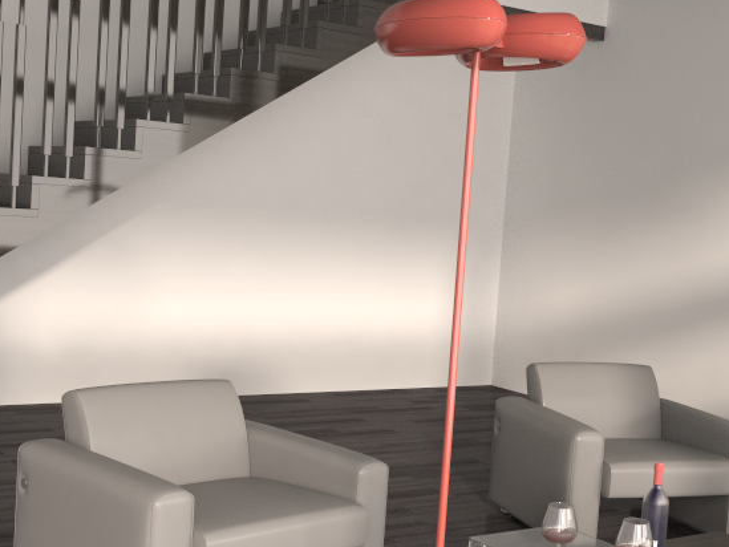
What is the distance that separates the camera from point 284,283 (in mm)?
8356

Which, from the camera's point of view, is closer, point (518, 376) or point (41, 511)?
point (41, 511)

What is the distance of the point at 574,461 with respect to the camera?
15.7 ft

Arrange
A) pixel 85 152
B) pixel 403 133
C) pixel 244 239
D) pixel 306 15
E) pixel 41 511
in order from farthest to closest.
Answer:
1. pixel 403 133
2. pixel 244 239
3. pixel 306 15
4. pixel 85 152
5. pixel 41 511

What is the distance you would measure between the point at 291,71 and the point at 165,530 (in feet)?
13.7

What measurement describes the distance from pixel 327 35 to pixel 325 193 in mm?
1516

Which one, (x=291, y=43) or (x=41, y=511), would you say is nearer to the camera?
(x=41, y=511)

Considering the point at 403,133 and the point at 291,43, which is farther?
the point at 403,133

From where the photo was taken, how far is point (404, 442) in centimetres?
696

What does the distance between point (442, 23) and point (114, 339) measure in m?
6.01

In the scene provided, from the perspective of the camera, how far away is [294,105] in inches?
326

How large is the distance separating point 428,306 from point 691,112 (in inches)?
99.0

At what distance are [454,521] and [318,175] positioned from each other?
12.1ft

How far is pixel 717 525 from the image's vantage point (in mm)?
5102

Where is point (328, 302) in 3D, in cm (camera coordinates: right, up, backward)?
(-26, -21, -856)

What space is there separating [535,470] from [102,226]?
369cm

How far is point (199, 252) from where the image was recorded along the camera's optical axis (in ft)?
26.2

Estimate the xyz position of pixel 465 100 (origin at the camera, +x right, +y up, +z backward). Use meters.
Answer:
(0.78, 1.33, -9.05)

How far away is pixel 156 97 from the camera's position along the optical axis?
7117 mm

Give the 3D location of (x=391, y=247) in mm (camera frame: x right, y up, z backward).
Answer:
(202, 193, -8808)

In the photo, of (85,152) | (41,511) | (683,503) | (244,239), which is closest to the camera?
(41,511)

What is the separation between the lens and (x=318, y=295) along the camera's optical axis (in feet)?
27.9

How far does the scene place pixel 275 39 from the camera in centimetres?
763
